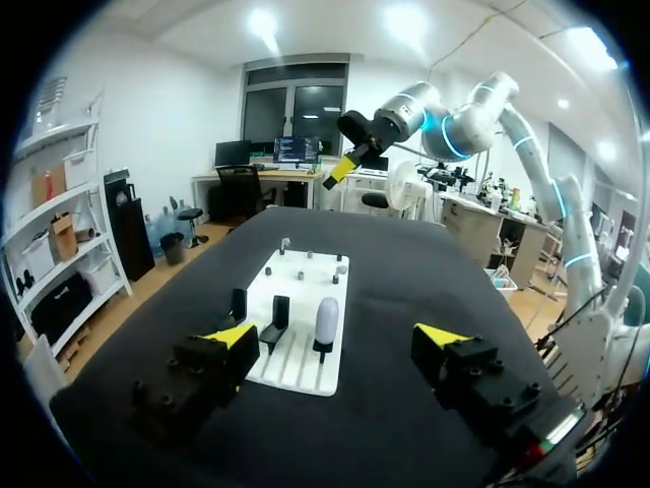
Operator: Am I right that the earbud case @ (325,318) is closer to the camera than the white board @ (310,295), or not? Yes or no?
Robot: Yes
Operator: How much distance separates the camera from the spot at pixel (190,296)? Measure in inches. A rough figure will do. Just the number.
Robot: 11
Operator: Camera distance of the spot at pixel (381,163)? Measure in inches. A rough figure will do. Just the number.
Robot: 100
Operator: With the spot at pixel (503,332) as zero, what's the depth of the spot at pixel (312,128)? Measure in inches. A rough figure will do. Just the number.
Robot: 98
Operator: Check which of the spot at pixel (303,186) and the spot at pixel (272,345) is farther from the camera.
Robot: spot at pixel (303,186)
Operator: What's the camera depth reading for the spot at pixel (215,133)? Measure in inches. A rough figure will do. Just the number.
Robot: 95
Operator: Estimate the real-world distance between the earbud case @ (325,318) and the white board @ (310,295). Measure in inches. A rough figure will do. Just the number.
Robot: 4
